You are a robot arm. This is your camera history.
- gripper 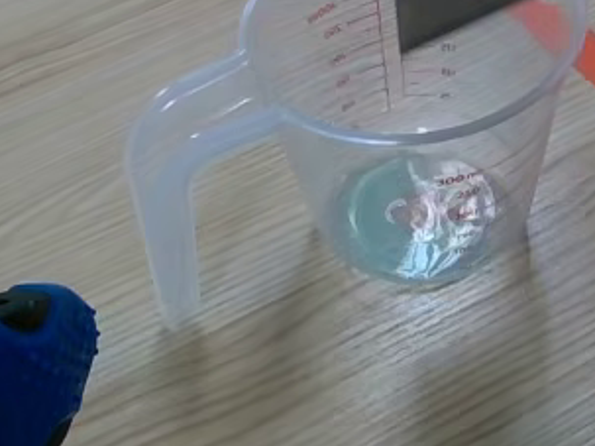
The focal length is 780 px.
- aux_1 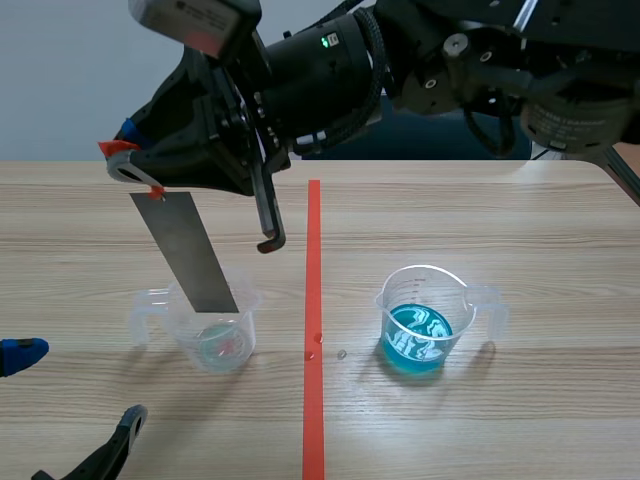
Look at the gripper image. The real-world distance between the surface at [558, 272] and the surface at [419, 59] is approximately 0.088 meters.
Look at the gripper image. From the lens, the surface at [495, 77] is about 0.262 meters away.
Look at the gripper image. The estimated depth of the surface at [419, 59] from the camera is 0.271 meters.
